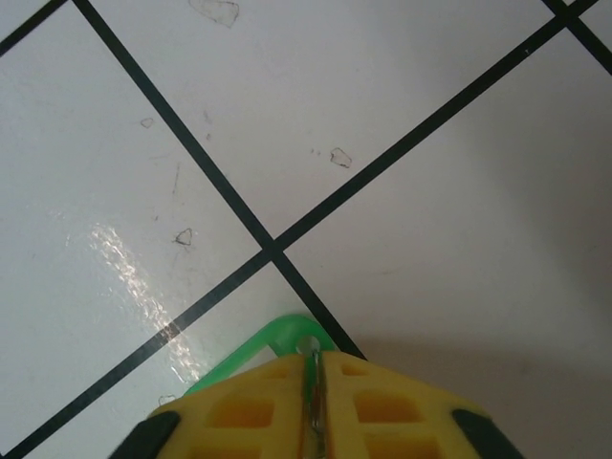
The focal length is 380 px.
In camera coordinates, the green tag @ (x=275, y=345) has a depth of 0.102 m.
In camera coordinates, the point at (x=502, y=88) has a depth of 0.100 m.
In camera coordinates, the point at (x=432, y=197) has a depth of 0.101 m.
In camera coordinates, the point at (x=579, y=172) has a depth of 0.097 m.
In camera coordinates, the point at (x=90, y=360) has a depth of 0.107 m.
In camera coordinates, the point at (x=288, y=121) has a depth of 0.105 m.
